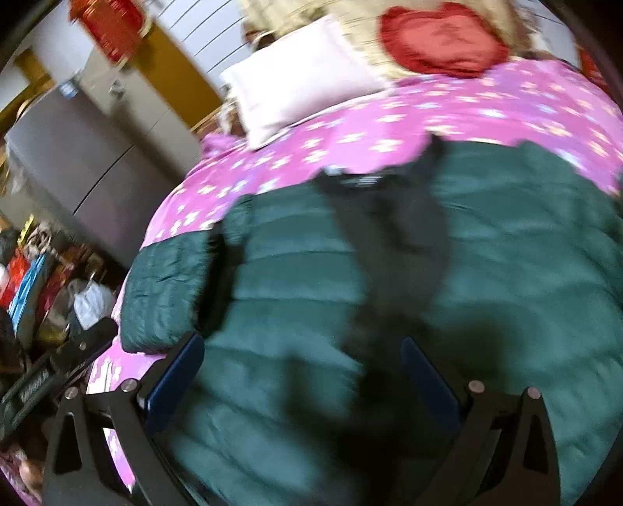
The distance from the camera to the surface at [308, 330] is one hundred sixty-seven millimetres.
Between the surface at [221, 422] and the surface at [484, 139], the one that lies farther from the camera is the surface at [484, 139].
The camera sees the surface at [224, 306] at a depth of two hundred twenty-two millimetres.
